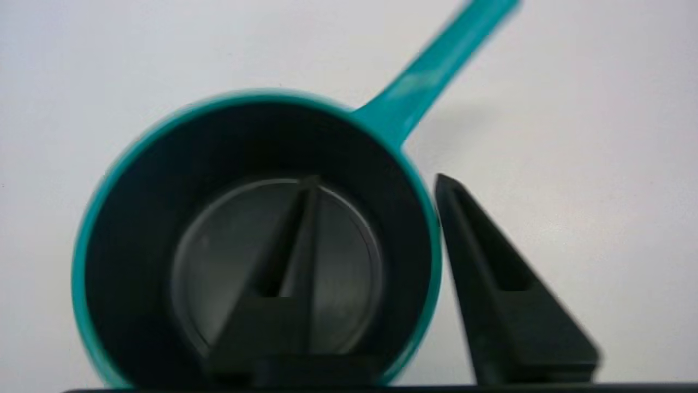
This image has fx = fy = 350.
Between the surface at (645, 72) and the surface at (28, 58), the one lying at greater depth is the surface at (28, 58).
Relative to the camera, the surface at (531, 134) sits at a depth of 23.6 centimetres.
Taking depth into account, the surface at (679, 215) and the surface at (531, 134) are 9.8 centimetres apart.
The 3D distance between the surface at (645, 72) and the surface at (227, 47) comes to 30.5 centimetres.
Checking the surface at (679, 215) against the surface at (227, 47), the farther from the camera turns out to be the surface at (227, 47).
The surface at (28, 58) and the surface at (572, 50) are 43.4 centimetres apart.
